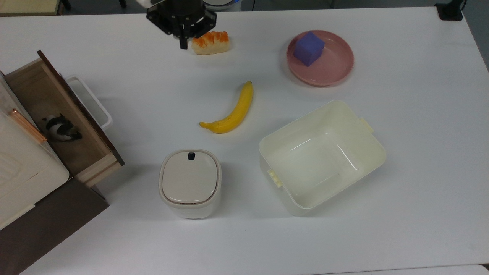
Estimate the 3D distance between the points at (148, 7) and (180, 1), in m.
0.064
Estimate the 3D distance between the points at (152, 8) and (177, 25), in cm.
5.2
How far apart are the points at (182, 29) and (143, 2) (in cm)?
18.8
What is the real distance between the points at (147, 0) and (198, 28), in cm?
18.3
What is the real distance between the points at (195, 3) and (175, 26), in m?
0.082
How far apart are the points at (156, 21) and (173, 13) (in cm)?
7.1
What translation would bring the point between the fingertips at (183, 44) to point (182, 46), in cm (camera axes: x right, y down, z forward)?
0.0, 0.6, -0.9
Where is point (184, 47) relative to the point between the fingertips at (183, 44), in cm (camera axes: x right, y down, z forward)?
0.4, 0.8, -0.9
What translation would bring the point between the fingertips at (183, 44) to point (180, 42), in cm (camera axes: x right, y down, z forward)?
-0.1, 0.2, -2.3
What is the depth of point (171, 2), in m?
0.544
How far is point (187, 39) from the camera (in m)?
0.674
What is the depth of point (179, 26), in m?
0.637
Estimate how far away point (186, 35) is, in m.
0.656
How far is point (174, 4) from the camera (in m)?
0.546
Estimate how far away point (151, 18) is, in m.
0.617
